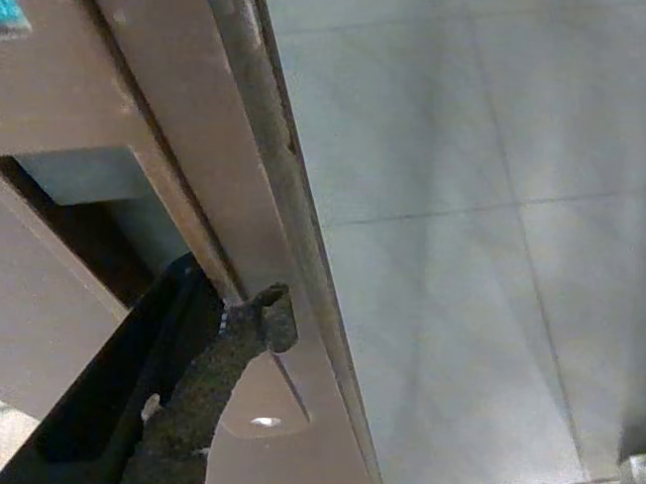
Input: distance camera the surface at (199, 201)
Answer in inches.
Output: Somewhere near 8 in.
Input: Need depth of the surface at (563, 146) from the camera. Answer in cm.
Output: Its depth is about 139 cm.
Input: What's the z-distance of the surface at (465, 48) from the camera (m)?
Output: Roughly 1.53 m.
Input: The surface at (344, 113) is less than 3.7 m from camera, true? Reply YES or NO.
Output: YES.
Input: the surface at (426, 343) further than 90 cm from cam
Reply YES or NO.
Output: YES.
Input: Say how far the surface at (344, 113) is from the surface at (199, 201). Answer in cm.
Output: About 133 cm.
